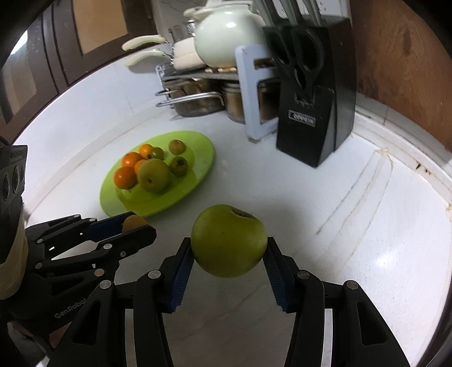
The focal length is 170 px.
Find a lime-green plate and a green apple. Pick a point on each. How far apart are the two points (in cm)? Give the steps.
Lime-green plate: at (116, 200), depth ≈ 24.5 cm
Green apple: at (228, 238), depth ≈ 9.6 cm
Difference in the image plane ≈ 18.4 cm
Depth difference = 24.5 − 9.6 = 14.9 cm
Total distance = √(difference in the image plane² + depth difference²) = √(18.4² + 14.9²) = 23.7 cm
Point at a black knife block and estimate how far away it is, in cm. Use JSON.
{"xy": [313, 128], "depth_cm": 20.3}
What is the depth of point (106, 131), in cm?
43.9
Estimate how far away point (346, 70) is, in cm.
14.5
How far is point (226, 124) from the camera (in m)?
0.373
